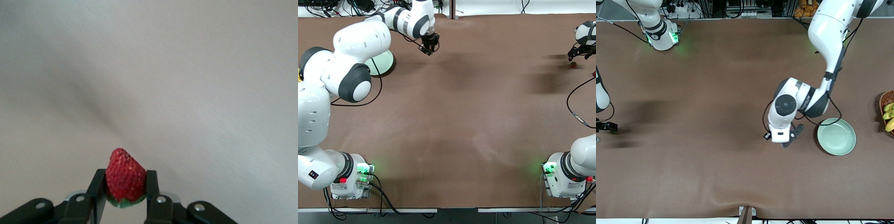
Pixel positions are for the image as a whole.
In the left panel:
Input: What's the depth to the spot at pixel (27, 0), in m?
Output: 0.221m.
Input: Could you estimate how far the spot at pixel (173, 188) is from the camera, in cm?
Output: 26.1cm.
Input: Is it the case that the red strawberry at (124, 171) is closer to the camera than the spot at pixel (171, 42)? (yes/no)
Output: Yes.
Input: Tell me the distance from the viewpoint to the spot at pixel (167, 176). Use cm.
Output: 25.8cm.
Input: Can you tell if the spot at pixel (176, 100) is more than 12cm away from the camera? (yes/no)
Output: Yes.
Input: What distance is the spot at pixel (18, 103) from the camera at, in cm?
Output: 23.8cm.
